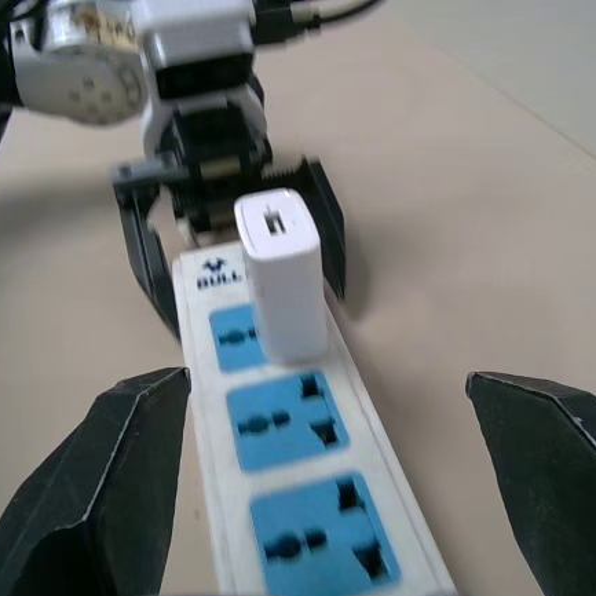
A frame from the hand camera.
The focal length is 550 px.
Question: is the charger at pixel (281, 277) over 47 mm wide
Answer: no

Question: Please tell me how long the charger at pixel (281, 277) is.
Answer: 5.7 cm

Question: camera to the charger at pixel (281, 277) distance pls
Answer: 15.9 cm

